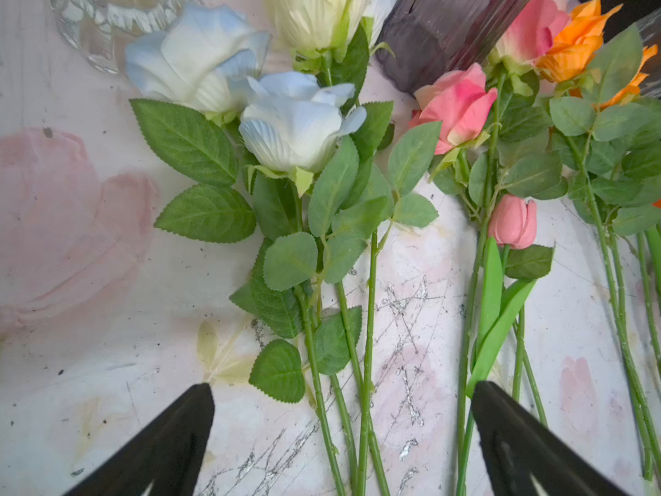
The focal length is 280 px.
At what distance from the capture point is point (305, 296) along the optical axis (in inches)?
7.46

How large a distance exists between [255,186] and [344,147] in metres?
0.063

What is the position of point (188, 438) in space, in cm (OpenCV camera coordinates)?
(-4.1, 5.2, 8.5)

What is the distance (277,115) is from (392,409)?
0.203m

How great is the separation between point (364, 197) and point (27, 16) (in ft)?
0.779

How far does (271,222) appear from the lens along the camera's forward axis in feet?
0.609

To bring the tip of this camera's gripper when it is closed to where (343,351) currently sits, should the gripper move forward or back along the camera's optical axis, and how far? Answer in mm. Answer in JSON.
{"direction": "forward", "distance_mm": 103}

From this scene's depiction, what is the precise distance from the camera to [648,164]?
26.9 centimetres

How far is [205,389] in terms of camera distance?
95mm

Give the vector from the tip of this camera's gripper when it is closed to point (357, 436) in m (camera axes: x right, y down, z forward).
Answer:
(0.015, 0.077, 0.104)

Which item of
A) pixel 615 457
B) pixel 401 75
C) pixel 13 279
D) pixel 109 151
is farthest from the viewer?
pixel 615 457

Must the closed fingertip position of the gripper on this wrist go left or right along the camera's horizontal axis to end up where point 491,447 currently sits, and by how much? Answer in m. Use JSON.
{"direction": "right", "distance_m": 0.046}

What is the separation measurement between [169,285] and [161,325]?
23mm

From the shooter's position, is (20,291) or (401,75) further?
(401,75)

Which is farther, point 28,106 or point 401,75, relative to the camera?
point 401,75

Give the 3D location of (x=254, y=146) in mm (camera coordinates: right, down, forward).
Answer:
(-44, -55, 162)

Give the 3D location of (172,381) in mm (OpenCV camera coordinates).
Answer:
(-94, 74, 173)

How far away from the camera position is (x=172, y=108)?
15.8cm

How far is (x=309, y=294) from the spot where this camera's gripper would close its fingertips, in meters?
0.099

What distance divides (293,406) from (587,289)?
13.11 inches

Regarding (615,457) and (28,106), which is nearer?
(28,106)

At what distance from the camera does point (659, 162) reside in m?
0.262

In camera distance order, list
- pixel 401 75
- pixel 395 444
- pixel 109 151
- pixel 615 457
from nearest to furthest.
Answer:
pixel 109 151 < pixel 395 444 < pixel 401 75 < pixel 615 457

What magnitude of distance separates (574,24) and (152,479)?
1.284ft

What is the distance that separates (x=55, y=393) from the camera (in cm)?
15.7

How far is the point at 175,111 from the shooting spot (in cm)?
15.8

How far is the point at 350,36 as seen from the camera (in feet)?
0.563
